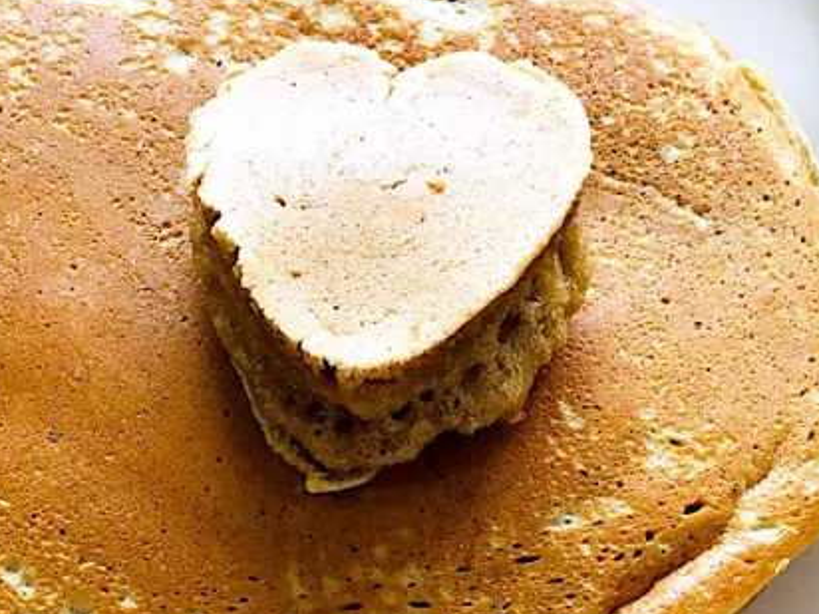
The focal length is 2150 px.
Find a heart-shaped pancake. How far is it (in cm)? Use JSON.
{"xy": [382, 197], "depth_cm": 28.5}
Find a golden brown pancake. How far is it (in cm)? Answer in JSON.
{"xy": [124, 434], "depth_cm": 30.1}
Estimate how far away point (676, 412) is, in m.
0.301
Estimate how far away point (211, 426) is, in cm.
30.1
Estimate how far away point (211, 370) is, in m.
0.302
